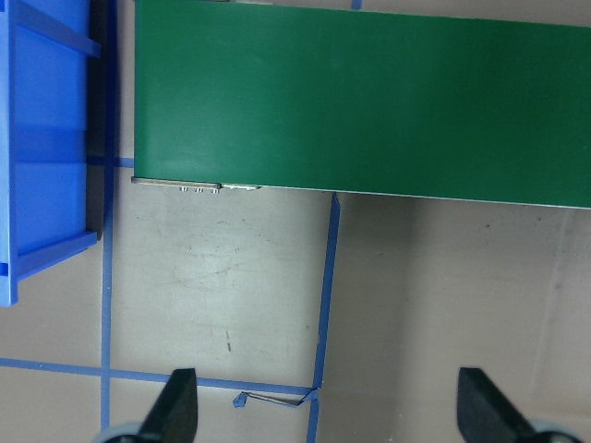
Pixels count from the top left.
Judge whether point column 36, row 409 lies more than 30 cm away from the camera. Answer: Yes.
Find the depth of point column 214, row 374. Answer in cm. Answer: 48.4 cm.
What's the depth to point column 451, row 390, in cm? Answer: 48.0 cm.
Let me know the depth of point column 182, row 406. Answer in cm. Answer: 12.7 cm.
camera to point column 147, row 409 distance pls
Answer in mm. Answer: 492 mm.
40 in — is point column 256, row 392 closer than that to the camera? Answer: Yes.
